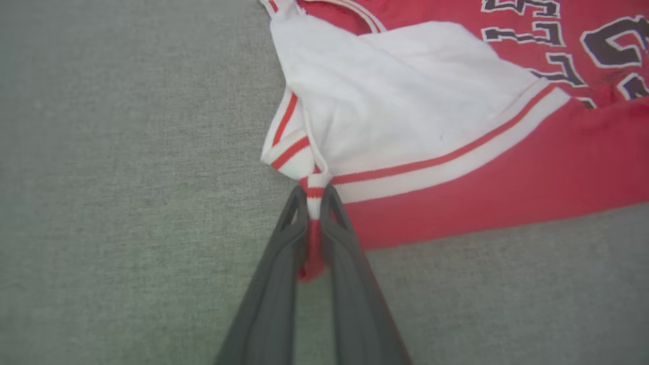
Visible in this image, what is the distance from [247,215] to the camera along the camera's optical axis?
123 millimetres

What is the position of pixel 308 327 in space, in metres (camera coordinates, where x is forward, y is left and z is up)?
(0.110, 0.007, -0.068)

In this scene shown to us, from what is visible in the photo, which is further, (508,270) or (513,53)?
(513,53)

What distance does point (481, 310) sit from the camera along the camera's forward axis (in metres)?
0.114

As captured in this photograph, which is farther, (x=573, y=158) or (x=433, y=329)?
(x=573, y=158)

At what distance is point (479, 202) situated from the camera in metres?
0.127

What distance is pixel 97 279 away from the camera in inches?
4.42

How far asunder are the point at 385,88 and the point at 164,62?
14.1cm

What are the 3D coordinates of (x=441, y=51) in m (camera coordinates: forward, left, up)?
(0.144, -0.069, 0.072)

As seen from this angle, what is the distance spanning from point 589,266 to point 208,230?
0.636 ft

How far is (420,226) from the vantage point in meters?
0.124

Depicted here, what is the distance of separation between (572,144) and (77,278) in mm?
266

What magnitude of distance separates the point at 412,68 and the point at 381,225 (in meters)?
0.090

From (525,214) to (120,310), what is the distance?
20.2cm

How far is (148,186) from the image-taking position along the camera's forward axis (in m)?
0.127

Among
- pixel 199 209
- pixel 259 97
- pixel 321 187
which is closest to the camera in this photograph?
pixel 321 187

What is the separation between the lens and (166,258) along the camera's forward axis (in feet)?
0.380

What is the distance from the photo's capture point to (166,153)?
5.27 inches

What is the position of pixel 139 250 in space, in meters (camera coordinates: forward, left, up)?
(0.117, 0.088, -0.037)

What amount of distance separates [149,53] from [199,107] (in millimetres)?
63

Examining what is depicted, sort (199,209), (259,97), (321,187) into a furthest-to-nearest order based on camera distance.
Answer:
(259,97), (199,209), (321,187)

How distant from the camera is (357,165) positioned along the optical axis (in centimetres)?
12.7

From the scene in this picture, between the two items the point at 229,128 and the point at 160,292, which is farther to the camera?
the point at 229,128
